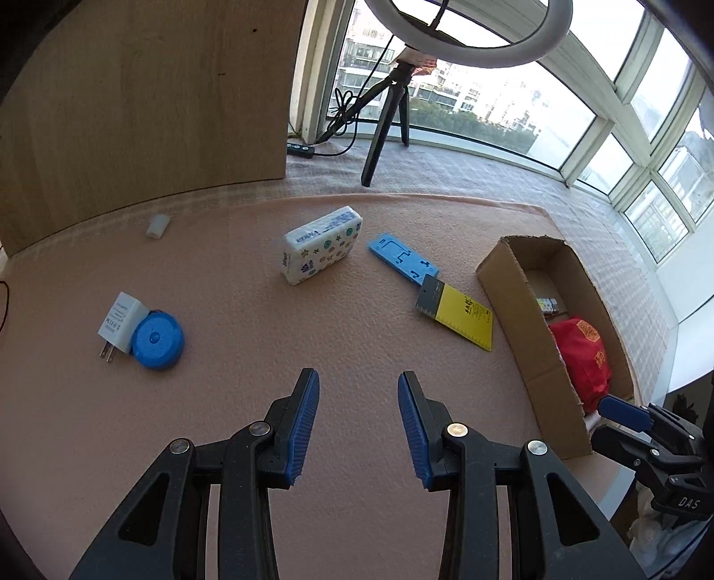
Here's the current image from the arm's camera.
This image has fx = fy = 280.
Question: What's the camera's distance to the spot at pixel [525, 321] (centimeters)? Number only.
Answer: 24.4

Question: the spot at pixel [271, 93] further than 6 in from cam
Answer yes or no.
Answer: yes

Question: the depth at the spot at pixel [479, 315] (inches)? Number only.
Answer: 11.0

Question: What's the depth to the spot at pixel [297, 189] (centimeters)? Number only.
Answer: 32.8

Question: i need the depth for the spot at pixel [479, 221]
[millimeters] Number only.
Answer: 381

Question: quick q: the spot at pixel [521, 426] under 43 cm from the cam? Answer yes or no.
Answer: yes

